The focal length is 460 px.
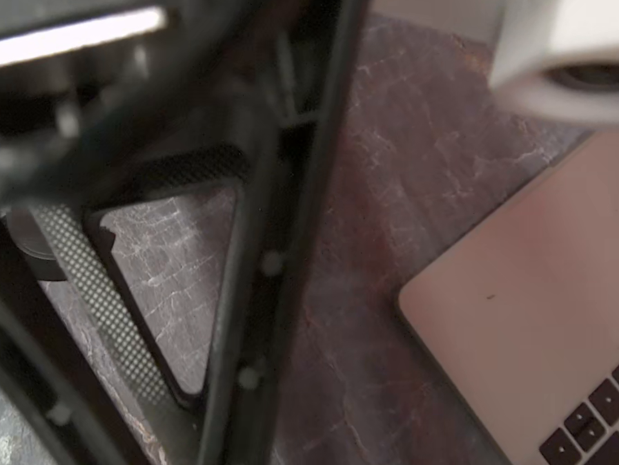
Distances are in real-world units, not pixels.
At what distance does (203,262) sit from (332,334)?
0.073 meters

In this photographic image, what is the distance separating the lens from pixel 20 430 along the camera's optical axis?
0.178m

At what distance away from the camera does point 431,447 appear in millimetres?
238

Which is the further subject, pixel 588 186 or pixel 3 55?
pixel 588 186

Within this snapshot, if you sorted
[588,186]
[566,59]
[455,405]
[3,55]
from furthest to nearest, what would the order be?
[588,186] > [455,405] > [566,59] > [3,55]

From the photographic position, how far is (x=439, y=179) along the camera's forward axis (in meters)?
0.289

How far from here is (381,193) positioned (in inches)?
10.81

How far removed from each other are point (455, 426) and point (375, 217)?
10.5cm

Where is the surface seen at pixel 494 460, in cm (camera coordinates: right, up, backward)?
(8.7, -10.4, -24.7)

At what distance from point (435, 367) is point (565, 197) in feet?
0.394

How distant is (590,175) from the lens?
0.311 meters

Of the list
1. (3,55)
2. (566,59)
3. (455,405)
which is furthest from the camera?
(455,405)

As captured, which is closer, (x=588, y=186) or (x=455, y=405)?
(x=455, y=405)

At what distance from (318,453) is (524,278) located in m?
0.138

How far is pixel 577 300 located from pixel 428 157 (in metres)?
0.103

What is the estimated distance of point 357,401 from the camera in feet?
0.764

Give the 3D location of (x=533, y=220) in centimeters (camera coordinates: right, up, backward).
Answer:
(11.5, 0.4, -28.7)

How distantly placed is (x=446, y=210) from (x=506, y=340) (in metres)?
0.071

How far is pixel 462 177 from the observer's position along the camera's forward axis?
0.965 ft

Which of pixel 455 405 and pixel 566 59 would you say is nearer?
pixel 566 59

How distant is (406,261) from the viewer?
26.6 centimetres

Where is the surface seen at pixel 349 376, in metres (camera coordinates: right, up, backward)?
(0.018, -0.067, -0.235)

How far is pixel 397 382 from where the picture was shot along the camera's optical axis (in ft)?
0.797
